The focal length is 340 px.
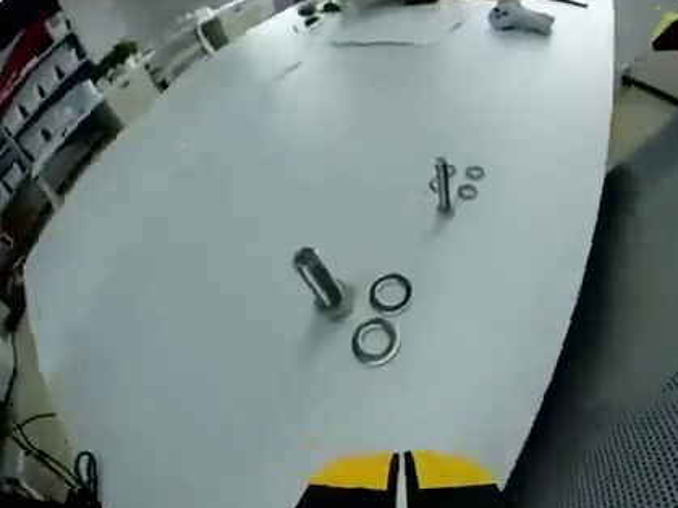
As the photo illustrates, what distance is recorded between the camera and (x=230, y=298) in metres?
0.315

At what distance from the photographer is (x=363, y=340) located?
0.815 ft

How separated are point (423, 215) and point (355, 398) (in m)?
0.168

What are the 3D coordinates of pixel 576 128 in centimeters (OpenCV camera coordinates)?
(27.0, -16.1, 31.3)

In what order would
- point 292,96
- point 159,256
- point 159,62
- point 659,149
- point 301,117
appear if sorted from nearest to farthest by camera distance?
point 659,149, point 159,256, point 301,117, point 292,96, point 159,62

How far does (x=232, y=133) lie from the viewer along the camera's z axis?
1.697 feet

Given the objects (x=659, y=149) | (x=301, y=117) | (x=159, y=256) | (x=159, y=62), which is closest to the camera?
(x=659, y=149)

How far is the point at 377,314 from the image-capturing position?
0.257m

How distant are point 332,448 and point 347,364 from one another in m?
0.063

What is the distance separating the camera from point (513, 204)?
0.276 meters

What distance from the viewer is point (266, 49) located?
796 millimetres

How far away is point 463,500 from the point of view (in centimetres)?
6.4

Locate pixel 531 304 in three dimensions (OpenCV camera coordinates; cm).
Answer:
(14.1, 3.5, 22.1)

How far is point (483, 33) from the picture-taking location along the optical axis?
53.1 cm

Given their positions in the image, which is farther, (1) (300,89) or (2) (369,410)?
(1) (300,89)

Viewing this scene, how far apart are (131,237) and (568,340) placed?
21.93 inches

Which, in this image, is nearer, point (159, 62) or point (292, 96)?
point (292, 96)

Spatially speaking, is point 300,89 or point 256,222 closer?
point 256,222

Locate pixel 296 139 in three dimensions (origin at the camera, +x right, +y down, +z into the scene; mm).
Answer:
(-59, -152, 437)

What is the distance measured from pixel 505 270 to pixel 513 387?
93mm

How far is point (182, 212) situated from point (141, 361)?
205mm

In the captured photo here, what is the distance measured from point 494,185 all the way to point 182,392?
0.351 m

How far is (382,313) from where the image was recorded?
256 millimetres
